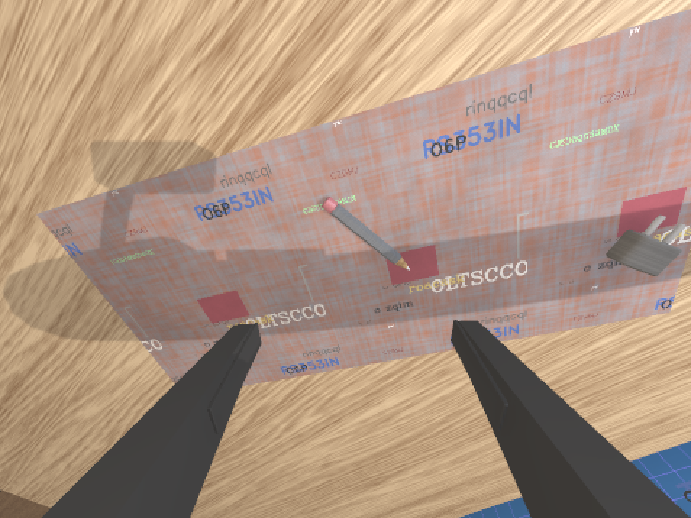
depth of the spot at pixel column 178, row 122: 20 centimeters
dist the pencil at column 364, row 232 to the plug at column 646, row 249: 21 centimeters
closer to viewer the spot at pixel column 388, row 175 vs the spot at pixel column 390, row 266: the spot at pixel column 388, row 175
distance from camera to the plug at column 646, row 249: 19 centimeters
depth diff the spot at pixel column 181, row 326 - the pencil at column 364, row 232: 7 centimeters
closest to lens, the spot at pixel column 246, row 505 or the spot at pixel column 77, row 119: the spot at pixel column 77, row 119
